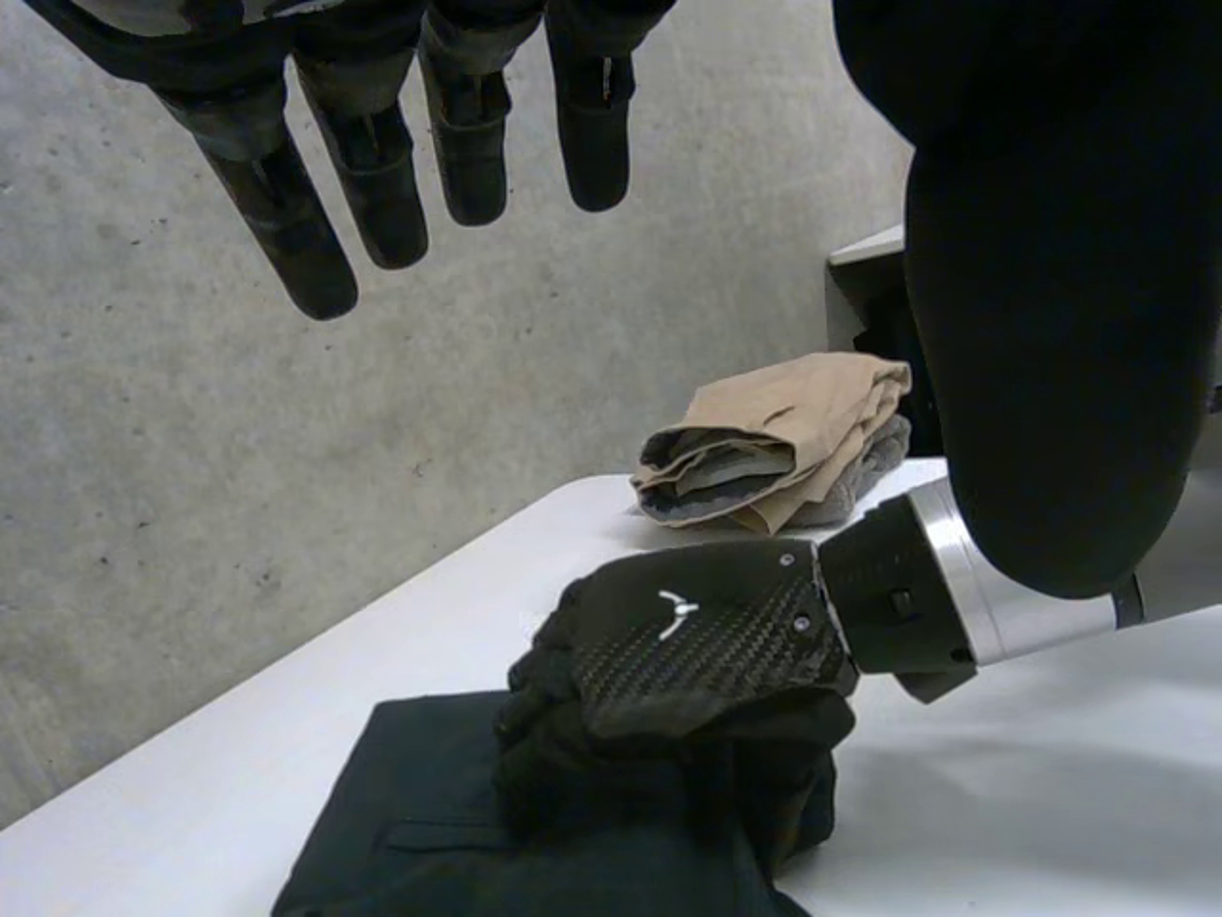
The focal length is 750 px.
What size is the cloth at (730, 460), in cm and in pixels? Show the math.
True size: about 24.0 cm
Endpoints: (636, 488), (895, 413)
Apparent size = sqrt((895 - 636)^2 + (488 - 413)^2) = 270 px
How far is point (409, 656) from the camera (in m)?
0.64
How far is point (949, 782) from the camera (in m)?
0.35
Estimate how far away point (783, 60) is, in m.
1.58
